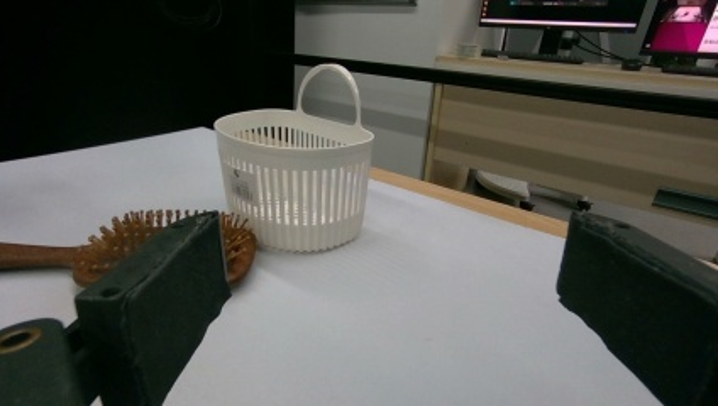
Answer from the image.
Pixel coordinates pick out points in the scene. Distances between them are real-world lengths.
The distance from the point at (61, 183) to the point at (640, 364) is 561 mm.
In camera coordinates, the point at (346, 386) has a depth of 208 mm.
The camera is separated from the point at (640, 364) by 70 mm.
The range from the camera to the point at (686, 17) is 1235 mm.
